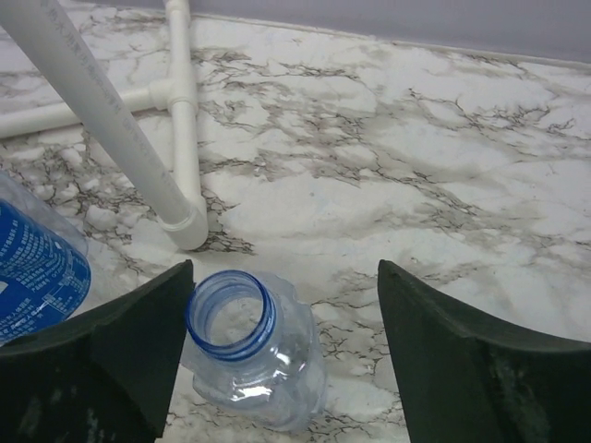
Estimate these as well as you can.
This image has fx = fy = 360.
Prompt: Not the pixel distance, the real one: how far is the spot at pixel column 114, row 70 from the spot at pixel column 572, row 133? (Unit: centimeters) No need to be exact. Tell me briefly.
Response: roughly 55 centimeters

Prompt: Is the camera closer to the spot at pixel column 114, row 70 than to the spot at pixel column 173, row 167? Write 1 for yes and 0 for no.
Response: 0

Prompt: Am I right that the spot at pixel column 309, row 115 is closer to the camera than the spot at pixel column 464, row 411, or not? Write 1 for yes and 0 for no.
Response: 0

